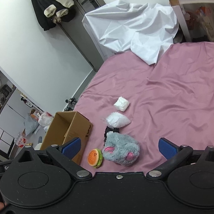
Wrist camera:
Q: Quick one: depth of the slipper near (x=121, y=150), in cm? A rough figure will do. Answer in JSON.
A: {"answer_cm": 26}
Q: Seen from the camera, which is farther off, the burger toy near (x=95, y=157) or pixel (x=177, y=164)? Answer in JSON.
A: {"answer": "burger toy near (x=95, y=157)"}
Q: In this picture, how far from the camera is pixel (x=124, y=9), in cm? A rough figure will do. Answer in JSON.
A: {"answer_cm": 70}
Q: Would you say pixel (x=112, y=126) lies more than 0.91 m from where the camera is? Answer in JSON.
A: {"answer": false}
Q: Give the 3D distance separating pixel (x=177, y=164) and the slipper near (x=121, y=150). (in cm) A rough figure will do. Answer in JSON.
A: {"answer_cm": 21}
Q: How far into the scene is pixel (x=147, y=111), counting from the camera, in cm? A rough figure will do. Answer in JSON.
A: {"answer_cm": 35}
